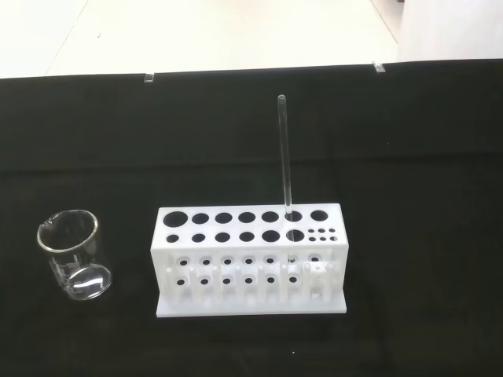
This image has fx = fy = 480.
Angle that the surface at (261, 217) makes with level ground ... 2°
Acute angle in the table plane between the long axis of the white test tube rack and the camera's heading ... 89°
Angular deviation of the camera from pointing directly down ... 49°
